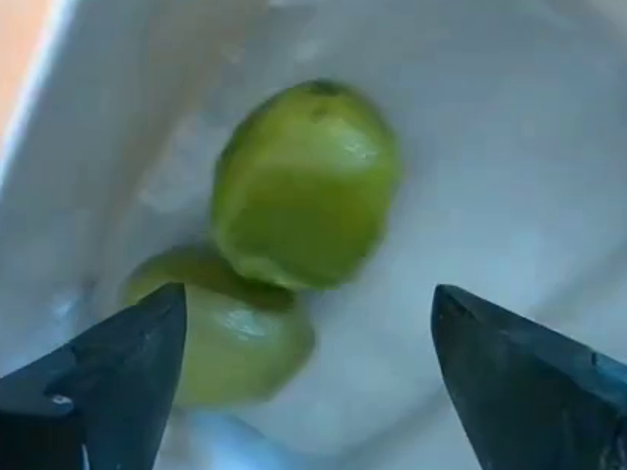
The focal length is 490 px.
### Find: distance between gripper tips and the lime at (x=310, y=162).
1.5 in

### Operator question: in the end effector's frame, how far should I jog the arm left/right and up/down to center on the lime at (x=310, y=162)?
right by 0.2 in and up by 1.0 in

